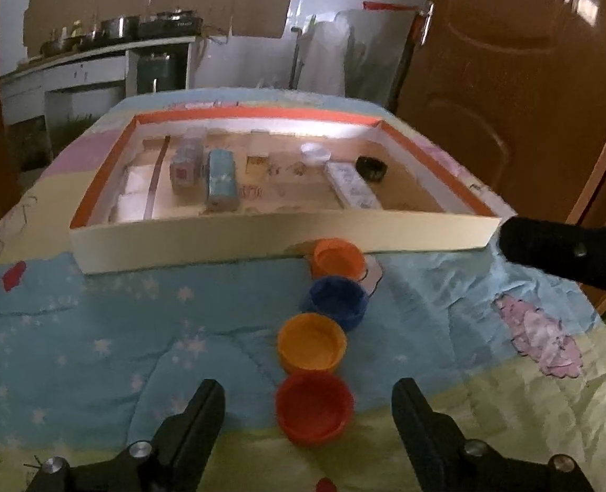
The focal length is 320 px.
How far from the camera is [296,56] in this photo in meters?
1.87

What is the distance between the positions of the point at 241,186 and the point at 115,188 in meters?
0.10

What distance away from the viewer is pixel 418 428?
0.08 m

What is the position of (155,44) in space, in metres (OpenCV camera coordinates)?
(-0.698, -1.011, 1.224)

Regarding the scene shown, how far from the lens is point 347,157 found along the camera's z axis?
1.094 feet

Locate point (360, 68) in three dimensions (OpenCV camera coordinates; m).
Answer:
(0.310, -1.020, 1.608)

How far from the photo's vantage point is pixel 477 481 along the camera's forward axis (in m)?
0.05

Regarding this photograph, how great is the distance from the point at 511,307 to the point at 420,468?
0.17 metres

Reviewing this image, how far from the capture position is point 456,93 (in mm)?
796

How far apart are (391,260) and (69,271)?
0.20 meters

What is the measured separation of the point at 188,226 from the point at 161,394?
8.5 cm

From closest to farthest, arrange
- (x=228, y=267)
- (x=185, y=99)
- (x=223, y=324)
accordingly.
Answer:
(x=223, y=324)
(x=228, y=267)
(x=185, y=99)

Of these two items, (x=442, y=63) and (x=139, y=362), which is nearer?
(x=139, y=362)

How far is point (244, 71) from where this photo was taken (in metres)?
1.85

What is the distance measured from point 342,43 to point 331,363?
152.8 centimetres

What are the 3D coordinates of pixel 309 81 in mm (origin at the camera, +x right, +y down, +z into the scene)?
(24, -799, 1409)

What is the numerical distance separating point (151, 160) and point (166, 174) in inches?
1.73

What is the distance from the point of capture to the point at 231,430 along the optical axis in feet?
0.36

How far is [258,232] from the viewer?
178mm

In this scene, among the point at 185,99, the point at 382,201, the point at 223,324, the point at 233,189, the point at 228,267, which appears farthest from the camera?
the point at 185,99

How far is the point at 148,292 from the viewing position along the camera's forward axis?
0.16 metres

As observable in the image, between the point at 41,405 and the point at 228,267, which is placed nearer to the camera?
the point at 41,405

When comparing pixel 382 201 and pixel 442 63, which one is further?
pixel 442 63
